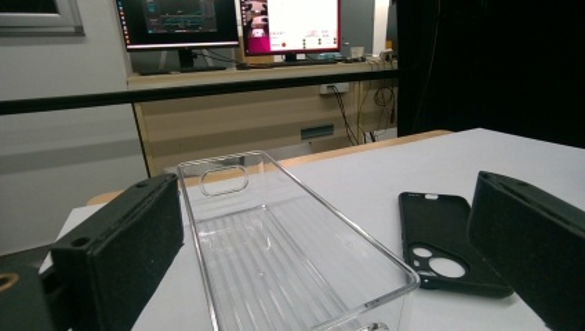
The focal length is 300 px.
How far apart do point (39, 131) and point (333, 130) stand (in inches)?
53.87

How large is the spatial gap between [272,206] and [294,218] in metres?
0.066

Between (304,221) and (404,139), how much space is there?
504 mm

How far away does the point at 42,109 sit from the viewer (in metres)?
0.923

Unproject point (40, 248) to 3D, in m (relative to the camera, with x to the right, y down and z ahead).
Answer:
(-1.102, 0.366, 1.295)

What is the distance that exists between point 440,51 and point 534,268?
1603 millimetres

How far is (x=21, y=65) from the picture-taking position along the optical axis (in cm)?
109.2

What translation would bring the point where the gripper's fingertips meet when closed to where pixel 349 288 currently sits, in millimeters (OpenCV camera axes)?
(31, 83, 103)

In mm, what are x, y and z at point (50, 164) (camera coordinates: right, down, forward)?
(-995, -1, 1215)

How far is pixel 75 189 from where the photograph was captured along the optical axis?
1.278 meters

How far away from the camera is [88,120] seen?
122.6 centimetres

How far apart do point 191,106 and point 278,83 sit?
0.464 m

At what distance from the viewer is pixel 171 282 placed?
0.258m

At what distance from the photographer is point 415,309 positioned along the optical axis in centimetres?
22.1

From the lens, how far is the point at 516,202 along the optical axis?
72mm

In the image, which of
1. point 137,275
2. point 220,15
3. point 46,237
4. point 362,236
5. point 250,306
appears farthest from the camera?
point 220,15

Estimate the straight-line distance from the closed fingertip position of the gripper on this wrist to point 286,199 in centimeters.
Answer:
19.3

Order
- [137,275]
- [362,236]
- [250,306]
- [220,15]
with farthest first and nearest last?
[220,15]
[250,306]
[362,236]
[137,275]

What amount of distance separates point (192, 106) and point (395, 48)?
135.6cm

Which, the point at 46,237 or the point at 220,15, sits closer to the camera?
the point at 46,237

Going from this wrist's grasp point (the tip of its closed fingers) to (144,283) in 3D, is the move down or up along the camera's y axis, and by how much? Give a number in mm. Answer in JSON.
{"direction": "down", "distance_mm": 21}

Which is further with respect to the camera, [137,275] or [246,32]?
[246,32]

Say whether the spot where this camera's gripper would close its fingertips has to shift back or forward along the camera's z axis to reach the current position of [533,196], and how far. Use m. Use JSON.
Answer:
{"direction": "back", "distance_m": 0.043}

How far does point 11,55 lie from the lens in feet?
3.528

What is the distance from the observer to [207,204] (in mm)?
357

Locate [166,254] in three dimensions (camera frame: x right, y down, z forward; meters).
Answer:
(-0.035, 0.025, 0.082)

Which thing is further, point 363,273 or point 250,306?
point 250,306
